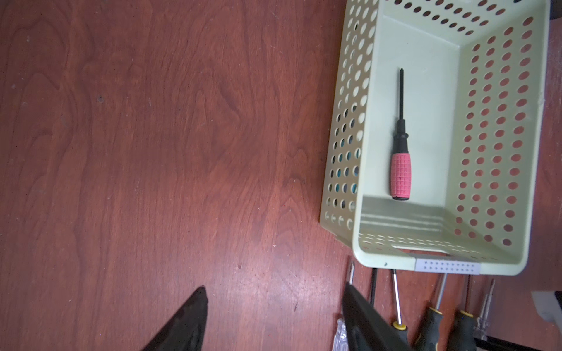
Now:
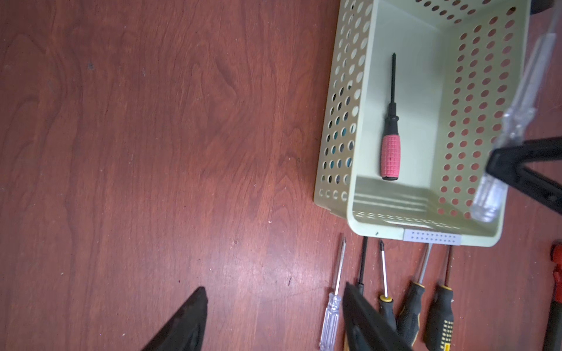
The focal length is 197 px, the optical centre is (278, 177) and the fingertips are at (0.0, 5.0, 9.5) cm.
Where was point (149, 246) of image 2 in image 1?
[154, 272]
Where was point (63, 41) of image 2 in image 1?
[75, 77]
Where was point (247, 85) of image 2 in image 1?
[250, 109]
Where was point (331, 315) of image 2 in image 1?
[341, 343]
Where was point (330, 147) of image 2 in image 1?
[335, 169]
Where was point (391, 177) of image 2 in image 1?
[401, 197]
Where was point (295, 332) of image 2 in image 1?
out of view
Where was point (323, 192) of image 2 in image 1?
[329, 215]
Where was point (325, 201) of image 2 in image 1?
[331, 226]
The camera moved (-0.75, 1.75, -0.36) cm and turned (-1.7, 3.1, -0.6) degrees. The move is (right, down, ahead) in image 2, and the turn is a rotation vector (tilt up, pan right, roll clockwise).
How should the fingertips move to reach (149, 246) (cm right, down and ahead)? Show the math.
In image 1: (154, 272)
Lens distortion: small, but non-square pixels can throw off triangulation
Estimated depth ≈ 19.9 cm
Right of the camera ≈ -13.0 cm
Down from the camera ≈ 6.5 cm
From the fingertips = (right, down, depth) - fingertips = (-13.0, 6.5, 19.9) - (0.0, 5.0, 9.5) = (-13.0, 1.5, 10.4) cm
Between the fingers? no
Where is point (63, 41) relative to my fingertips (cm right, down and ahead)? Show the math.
In image 1: (75, 77)
Lens distortion: small, but non-square pixels can throw off triangulation
Estimated depth ≈ 17.6 cm
Right of the camera ≈ -19.3 cm
Down from the camera ≈ -11.5 cm
From the fingertips = (right, down, depth) - fingertips = (-19.3, -11.5, 17.6) - (0.0, 5.0, 9.5) = (-19.3, -16.5, 8.1) cm
Between the fingers? no
